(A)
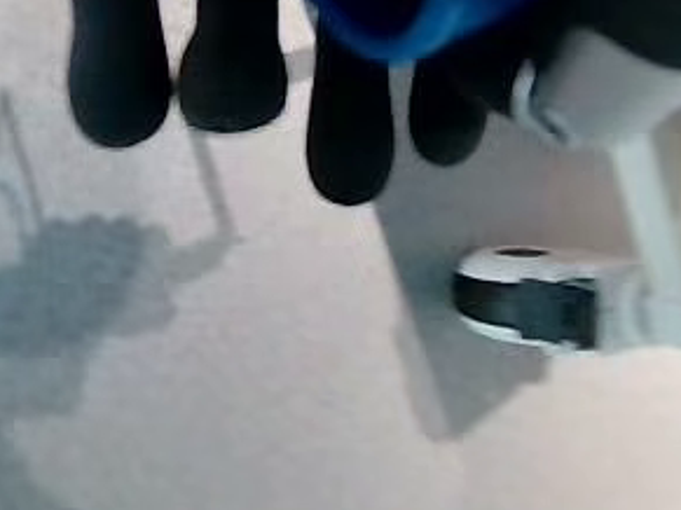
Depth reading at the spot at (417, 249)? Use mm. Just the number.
618

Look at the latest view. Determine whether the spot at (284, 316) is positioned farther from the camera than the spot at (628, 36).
Yes.

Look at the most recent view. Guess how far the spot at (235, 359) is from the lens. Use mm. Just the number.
541

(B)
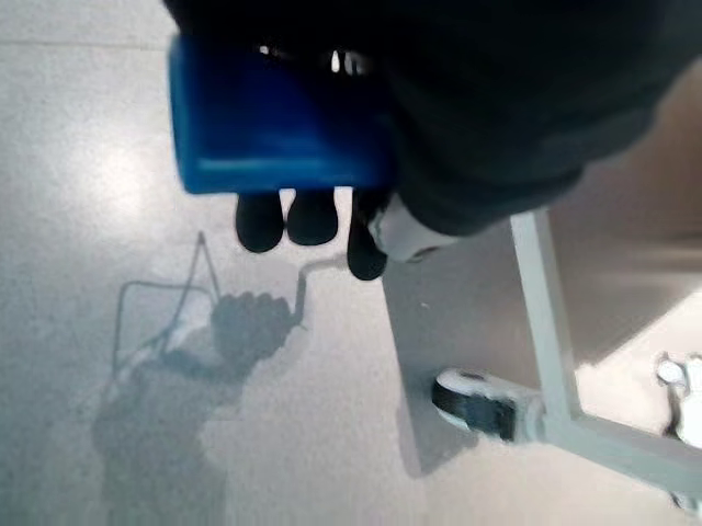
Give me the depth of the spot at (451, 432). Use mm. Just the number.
554

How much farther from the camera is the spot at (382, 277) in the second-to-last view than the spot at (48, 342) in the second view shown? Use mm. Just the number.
257

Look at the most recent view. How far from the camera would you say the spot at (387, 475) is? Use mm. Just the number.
498

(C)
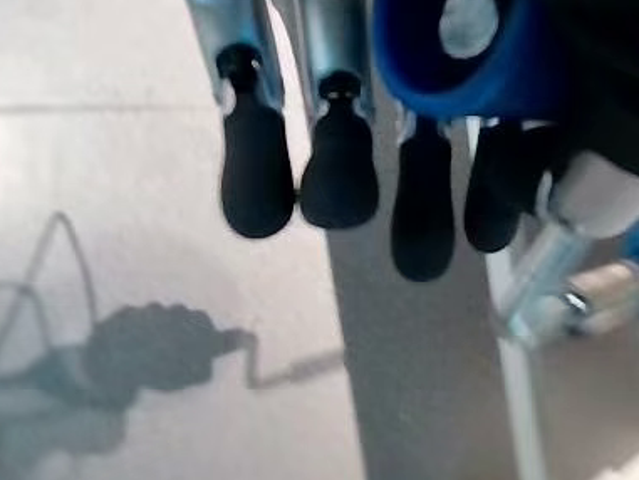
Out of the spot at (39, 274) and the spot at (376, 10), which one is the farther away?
spot at (39, 274)

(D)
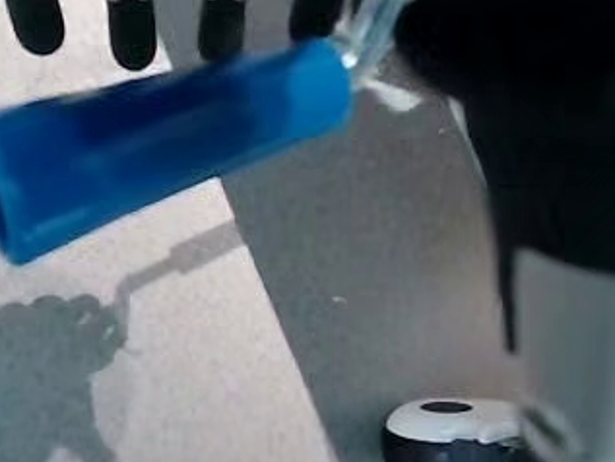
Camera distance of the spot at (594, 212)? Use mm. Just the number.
119

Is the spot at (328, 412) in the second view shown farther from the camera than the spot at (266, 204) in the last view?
No.

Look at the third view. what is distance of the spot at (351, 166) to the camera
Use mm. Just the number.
125

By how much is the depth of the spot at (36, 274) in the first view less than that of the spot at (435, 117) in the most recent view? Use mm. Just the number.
220

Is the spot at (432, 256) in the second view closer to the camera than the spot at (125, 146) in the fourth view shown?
No.

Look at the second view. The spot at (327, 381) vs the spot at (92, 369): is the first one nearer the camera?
No.

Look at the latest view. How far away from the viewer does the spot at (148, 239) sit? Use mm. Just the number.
467

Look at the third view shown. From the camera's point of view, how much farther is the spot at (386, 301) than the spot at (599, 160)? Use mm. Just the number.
558

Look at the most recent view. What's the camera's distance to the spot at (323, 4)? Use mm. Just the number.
214

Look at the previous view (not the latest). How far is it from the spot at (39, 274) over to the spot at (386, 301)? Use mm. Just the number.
351

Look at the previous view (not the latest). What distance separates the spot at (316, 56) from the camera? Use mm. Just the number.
125

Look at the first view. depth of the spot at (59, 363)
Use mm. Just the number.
483

